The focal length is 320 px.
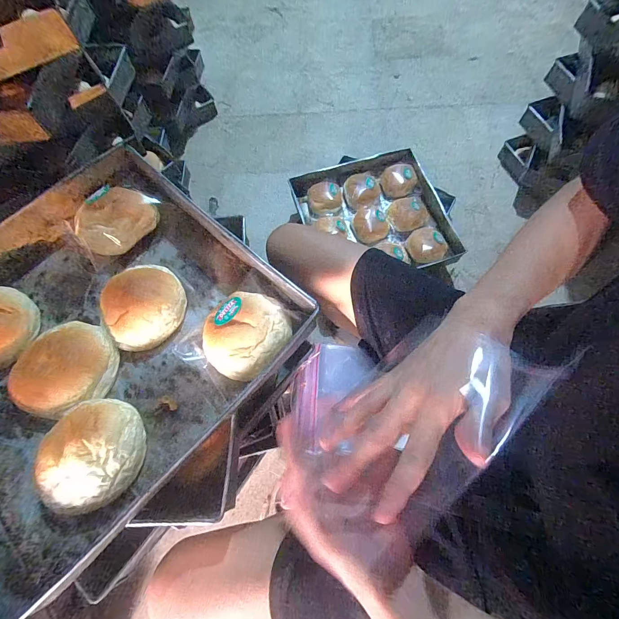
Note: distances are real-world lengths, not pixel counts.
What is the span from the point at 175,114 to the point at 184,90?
9.8 cm

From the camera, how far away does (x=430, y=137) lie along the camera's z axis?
3.726 feet

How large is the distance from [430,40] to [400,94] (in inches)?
12.78

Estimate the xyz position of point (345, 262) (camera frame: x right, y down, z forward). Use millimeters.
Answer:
(56, -72, 492)

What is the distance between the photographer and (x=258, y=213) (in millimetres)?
1046

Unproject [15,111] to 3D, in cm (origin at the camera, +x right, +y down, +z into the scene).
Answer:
(-46.3, -31.2, 50.4)

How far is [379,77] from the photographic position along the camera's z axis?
1.256m

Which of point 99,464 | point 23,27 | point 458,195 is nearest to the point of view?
point 99,464

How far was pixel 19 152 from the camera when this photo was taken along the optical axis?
635 millimetres

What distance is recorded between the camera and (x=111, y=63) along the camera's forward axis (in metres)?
0.732

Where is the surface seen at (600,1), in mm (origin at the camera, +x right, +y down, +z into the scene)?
(659, -697, 724)

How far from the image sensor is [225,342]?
369mm

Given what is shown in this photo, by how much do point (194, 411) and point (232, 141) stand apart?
3.483ft

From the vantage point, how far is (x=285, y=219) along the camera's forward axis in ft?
3.457

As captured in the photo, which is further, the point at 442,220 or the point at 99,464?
the point at 442,220

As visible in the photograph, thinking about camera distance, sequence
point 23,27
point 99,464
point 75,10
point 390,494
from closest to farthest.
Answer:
1. point 390,494
2. point 99,464
3. point 23,27
4. point 75,10

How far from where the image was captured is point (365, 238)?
940 mm

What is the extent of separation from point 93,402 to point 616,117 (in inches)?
44.80

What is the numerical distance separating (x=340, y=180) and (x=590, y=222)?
791mm

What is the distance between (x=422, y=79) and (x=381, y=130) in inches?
11.45

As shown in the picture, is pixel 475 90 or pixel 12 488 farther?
pixel 475 90

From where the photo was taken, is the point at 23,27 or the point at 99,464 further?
the point at 23,27

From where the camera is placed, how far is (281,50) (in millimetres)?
1324
